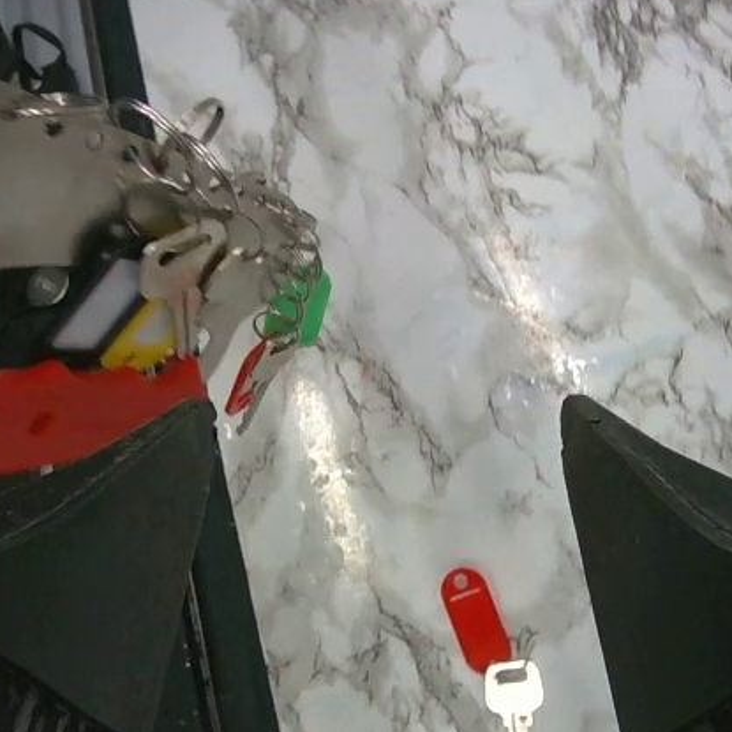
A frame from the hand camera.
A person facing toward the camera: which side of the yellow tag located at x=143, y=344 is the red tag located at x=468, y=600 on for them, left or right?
left
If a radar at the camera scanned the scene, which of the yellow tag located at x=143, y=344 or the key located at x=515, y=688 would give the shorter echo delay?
the yellow tag
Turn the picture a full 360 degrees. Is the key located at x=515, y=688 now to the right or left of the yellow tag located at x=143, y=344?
right
